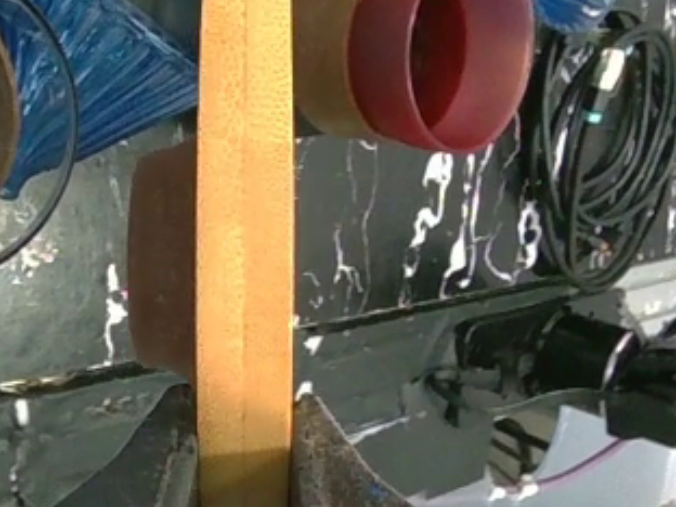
- Has the spot at x=85, y=20 got more than 70cm of space between it and the camera?
[1] Yes
[2] No
- 2
- Can you tell me whether the spot at x=254, y=263 or the spot at x=651, y=44 is closer to the camera?
[1] the spot at x=651, y=44
[2] the spot at x=254, y=263
- 2
- Which would the camera see as farther away: the spot at x=365, y=180 or the spot at x=594, y=211?
[1] the spot at x=365, y=180
[2] the spot at x=594, y=211
- 2
- For this image, determine the depth of the spot at x=668, y=308.
[1] 48.0cm
[2] 17.0cm
[3] 28.6cm
[4] 80.7cm
- 4
